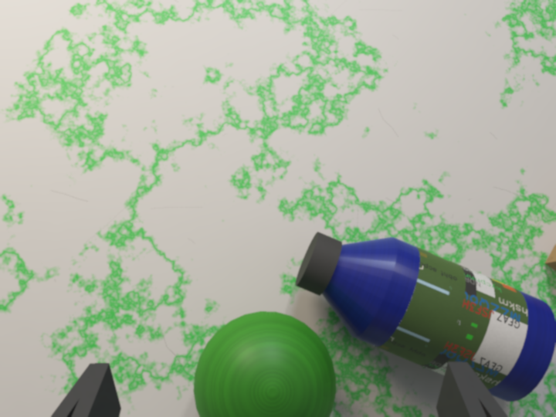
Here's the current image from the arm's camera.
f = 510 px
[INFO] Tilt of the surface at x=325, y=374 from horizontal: 50 degrees
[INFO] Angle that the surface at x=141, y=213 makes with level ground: 0 degrees
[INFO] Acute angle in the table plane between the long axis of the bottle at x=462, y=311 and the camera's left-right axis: 22 degrees
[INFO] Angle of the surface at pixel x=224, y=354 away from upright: 41 degrees
